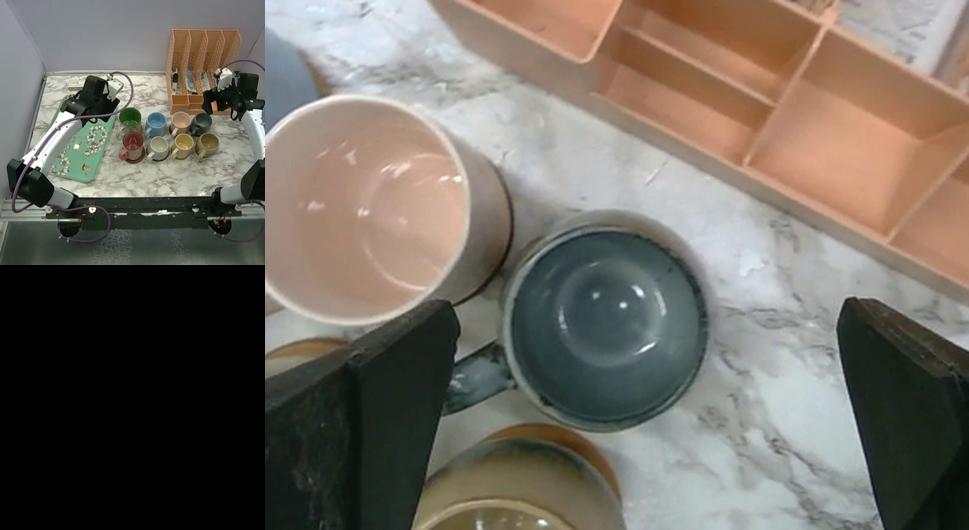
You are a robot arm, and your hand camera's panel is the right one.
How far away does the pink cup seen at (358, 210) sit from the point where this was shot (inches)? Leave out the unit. 13.0
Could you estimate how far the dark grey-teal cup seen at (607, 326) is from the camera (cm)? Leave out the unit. 33.9
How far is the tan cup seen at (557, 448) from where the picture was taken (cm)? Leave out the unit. 30.2
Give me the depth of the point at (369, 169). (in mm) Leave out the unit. 319
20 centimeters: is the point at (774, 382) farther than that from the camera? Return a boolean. true
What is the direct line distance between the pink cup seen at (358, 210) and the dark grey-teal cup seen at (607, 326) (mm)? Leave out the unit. 135
